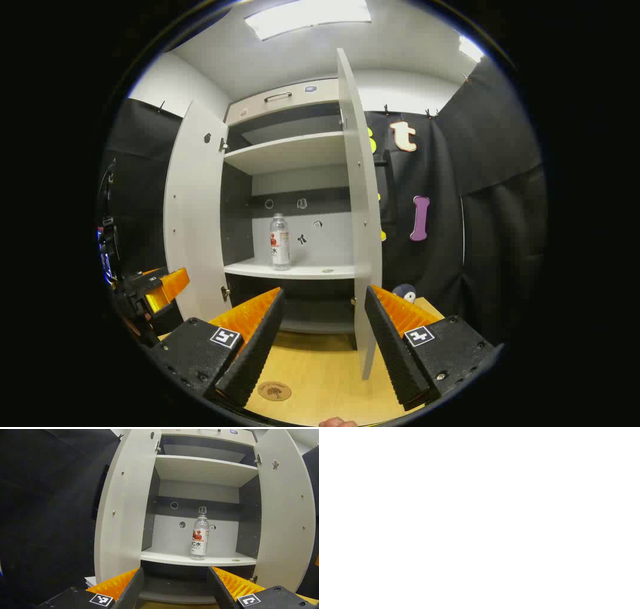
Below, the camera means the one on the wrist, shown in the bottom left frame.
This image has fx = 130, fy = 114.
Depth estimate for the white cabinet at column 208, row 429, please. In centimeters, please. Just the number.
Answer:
46.1
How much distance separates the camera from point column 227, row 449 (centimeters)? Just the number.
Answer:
50.7
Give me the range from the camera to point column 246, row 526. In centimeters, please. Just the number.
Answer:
55.5
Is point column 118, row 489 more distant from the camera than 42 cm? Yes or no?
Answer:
no
